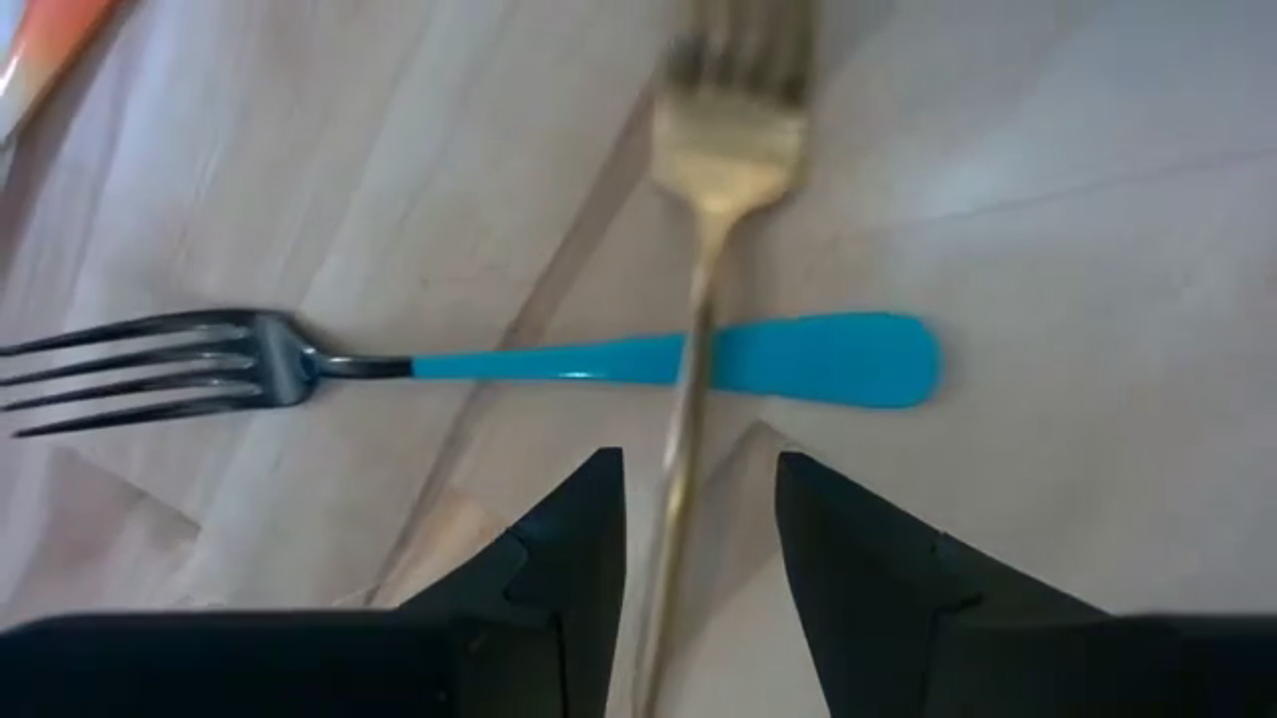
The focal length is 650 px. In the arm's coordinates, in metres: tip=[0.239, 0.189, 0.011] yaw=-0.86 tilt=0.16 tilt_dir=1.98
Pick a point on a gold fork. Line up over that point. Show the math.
Gold fork: pixel (703, 300)
Spot straight below the gripper: (710, 432)
Gap right in the picture ~ -0.002 m
Gap up in the picture ~ 0.027 m
Picture right, in the arm's axes = (cos(yaw), sin(yaw)) = (cos(-0.86), sin(-0.86)) = (0.652, -0.758)
Picture up, in the arm's axes = (-sin(yaw), cos(yaw)) = (0.758, 0.652)
Move = gap right * picture right + gap up * picture up = -0.002 * (0.652, -0.758) + 0.027 * (0.758, 0.652) = (0.019, 0.019) m
New position = tip + move = (0.239, 0.189) + (0.019, 0.019) = (0.258, 0.208) m
Length of the move = sqrt(0.019**2 + 0.019**2) = 0.027 m
Lined up already (within 0.02 m)? 0.027 >= 0.02, so no
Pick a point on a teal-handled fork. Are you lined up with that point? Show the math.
Teal-handled fork: pixel (597, 363)
Spot straight below the gripper: (710, 432)
Gap right in the picture ~ -0.022 m
Gap up in the picture ~ 0.015 m
Picture right, in the arm's axes = (cos(yaw), sin(yaw)) = (cos(-0.86), sin(-0.86)) = (0.652, -0.758)
Picture up, in the arm's axes = (-sin(yaw), cos(yaw)) = (0.758, 0.652)
Move = gap right * picture right + gap up * picture up = -0.022 * (0.652, -0.758) + 0.015 * (0.758, 0.652) = (-0.003, 0.026) m
New position = tip + move = (0.239, 0.189) + (-0.003, 0.026) = (0.236, 0.215) m
Length of the move = sqrt((-0.003)**2 + 0.026**2) = 0.026 m
Lined up (within 0.02 m)? 0.026 >= 0.02, so no
